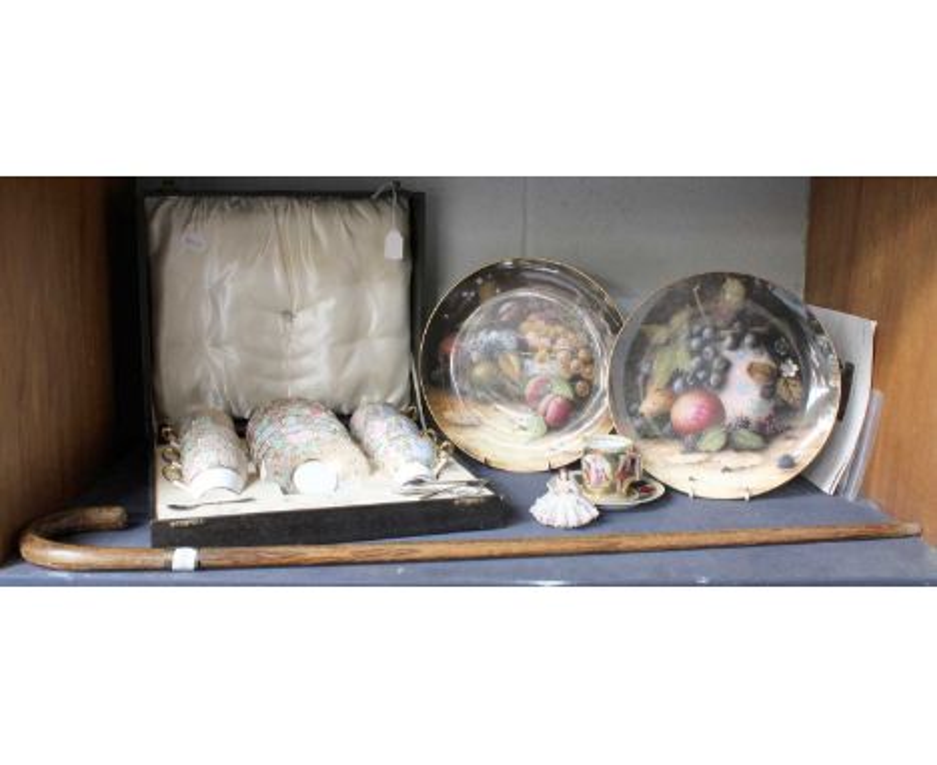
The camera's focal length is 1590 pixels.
the fruit painted plate located at (723, 385) measured width = 1 foot
the wooden cane shaft located at (349, 555) length estimate = 3 feet
depth to the small porcelain cup located at (609, 465) = 6 feet
3D distance between the paper document located at (857, 395) and the wooden cane shaft located at (349, 555) = 2 feet
